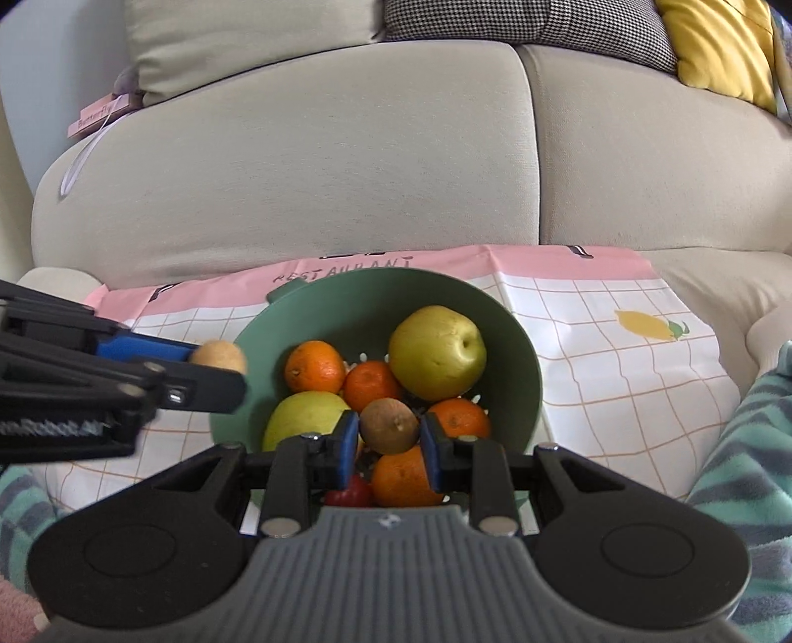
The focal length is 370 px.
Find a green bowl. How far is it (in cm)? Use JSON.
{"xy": [356, 309], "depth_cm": 29.1}
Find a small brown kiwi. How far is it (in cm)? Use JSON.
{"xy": [389, 425], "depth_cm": 14.2}
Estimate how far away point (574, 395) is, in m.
0.266
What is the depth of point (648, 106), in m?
0.372
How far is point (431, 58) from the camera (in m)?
0.394
